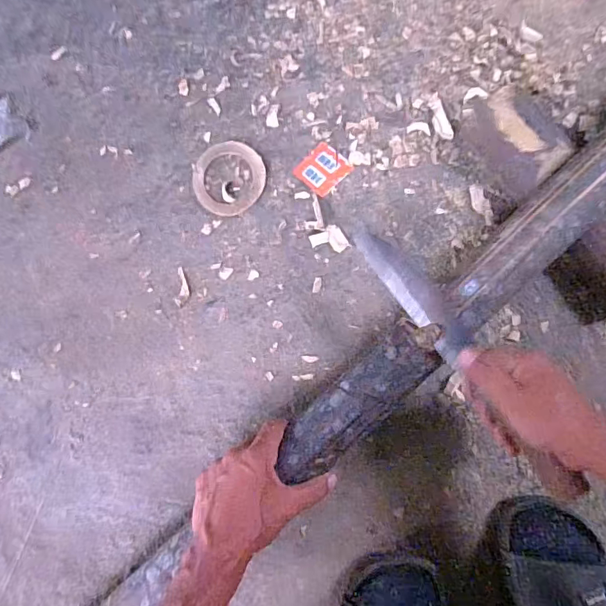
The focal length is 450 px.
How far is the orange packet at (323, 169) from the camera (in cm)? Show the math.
Opposite edges: (306, 186), (339, 153)
True span ~ 5.9 cm
Apparent span = sqrt((339 - 306)**2 + (186 - 153)**2) = 47 px
Distance = focal length * true span / apparent span = 450 * 5.9 / 47 = 56.5 cm
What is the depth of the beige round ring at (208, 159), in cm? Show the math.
Opposite edges: (228, 140), (227, 217)
True span ~ 9.8 cm
Apparent span = sqrt((228 - 227)**2 + (217 - 140)**2) = 77 px
Distance = focal length * true span / apparent span = 450 * 9.8 / 77 = 57.3 cm
